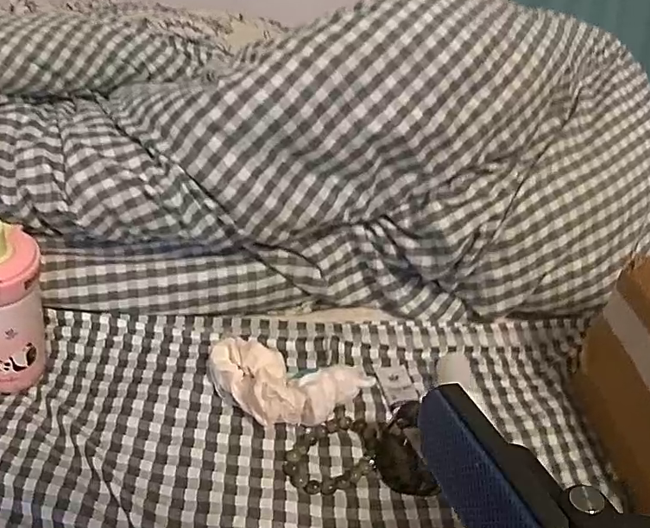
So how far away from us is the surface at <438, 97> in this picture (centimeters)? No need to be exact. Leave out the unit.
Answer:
47
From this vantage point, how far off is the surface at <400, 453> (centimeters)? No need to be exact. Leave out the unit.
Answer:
40
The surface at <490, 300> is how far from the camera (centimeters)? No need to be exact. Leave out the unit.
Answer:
55
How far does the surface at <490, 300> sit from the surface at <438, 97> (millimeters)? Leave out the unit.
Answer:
218
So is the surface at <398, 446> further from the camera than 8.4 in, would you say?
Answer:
yep
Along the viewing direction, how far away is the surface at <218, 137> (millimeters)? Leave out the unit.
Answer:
444
